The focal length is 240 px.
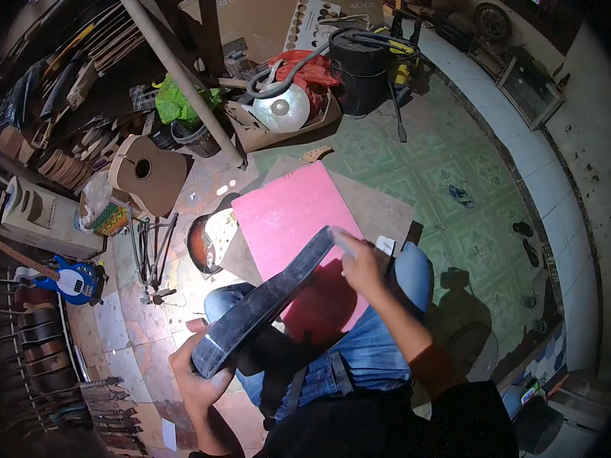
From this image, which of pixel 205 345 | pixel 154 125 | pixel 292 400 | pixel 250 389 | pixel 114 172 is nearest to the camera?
pixel 205 345

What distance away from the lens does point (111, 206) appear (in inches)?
40.19

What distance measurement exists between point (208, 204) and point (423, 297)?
3.738 ft

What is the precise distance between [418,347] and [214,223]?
3.511ft

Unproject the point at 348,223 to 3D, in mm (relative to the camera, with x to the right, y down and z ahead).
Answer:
(131, -17, 714)

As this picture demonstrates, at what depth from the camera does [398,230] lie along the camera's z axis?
70.0cm

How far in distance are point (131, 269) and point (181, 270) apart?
17.57 inches

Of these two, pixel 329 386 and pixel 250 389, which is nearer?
pixel 329 386

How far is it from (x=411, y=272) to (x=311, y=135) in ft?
3.166

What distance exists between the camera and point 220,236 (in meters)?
1.116

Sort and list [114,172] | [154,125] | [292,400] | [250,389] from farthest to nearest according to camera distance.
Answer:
[154,125] → [114,172] → [250,389] → [292,400]

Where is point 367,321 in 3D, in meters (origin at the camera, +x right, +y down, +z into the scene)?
(0.159, 0.231, 0.543)

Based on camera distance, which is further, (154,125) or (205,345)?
(154,125)

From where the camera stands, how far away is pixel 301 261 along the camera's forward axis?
1.382ft

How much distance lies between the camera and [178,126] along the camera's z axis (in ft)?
3.732

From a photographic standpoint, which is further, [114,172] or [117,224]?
[117,224]

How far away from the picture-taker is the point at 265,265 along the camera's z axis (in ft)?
2.311

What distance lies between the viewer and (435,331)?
955 millimetres

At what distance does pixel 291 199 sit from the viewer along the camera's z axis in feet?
2.444

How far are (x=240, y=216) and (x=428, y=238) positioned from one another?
35.72 inches

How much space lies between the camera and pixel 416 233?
107.2cm

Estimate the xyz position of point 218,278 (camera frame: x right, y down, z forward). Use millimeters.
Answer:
(-441, 251, 1108)

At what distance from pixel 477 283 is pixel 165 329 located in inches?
68.74
